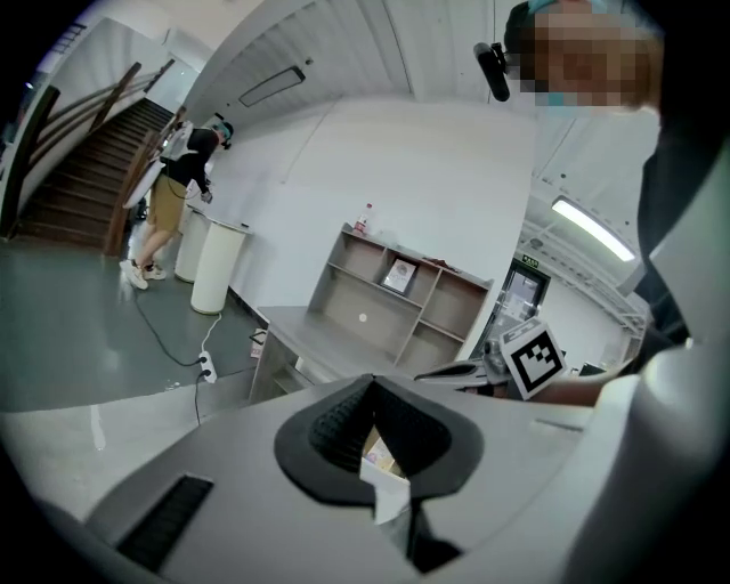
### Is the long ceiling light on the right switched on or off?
The long ceiling light on the right is switched on.

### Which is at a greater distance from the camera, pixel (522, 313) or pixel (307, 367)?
Pixel (522, 313).

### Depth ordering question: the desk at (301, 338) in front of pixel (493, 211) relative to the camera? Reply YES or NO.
YES.

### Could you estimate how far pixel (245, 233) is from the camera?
About 47.0 inches.

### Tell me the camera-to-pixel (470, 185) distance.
About 35.1 inches.

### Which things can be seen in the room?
Stairs, two people, a desk with shelves, a bottle, a framed picture, white round pedestals, a power strip, ceiling lights

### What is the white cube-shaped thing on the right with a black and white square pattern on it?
A cube with a fiducial marker

